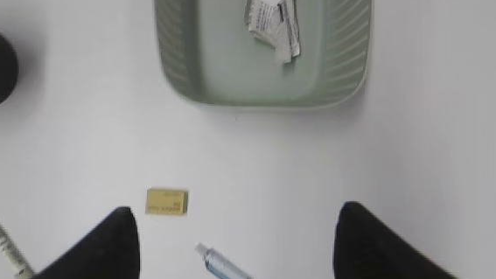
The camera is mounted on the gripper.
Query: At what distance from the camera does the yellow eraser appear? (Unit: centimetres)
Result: 36.7cm
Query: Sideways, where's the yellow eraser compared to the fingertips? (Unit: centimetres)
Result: left: 6.1cm
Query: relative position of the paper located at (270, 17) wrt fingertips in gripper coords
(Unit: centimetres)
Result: right: 3.3cm, up: 2.1cm and forward: 28.8cm
